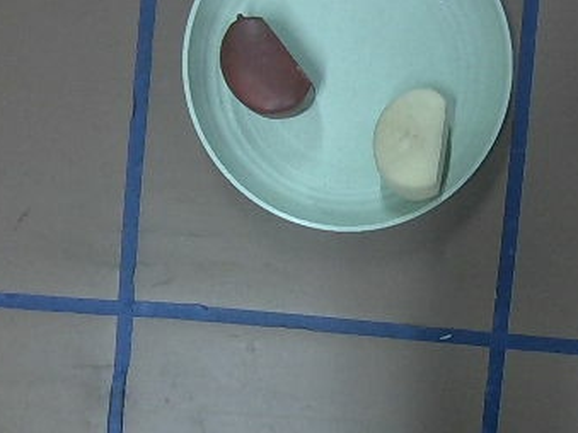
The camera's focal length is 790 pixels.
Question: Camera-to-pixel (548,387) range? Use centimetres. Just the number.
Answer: 47.8

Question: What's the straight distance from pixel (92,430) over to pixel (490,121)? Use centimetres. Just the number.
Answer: 31.4

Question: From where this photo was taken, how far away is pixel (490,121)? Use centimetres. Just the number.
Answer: 48.0

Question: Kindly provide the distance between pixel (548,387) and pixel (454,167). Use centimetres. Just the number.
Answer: 15.1

